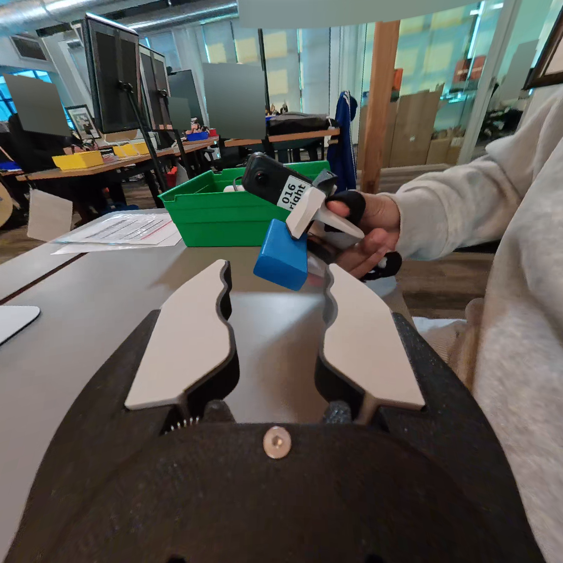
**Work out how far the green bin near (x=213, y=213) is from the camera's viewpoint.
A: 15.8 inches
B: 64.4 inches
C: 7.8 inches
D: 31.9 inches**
A

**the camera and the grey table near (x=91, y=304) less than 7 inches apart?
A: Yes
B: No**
B

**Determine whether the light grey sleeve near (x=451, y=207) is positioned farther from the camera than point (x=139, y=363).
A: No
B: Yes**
B

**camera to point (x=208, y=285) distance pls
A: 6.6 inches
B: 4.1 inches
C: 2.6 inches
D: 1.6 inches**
B

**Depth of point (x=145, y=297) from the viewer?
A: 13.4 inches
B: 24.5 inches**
A

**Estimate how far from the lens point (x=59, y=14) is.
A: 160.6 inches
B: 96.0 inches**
A

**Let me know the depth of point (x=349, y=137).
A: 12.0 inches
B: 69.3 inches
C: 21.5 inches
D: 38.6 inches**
B

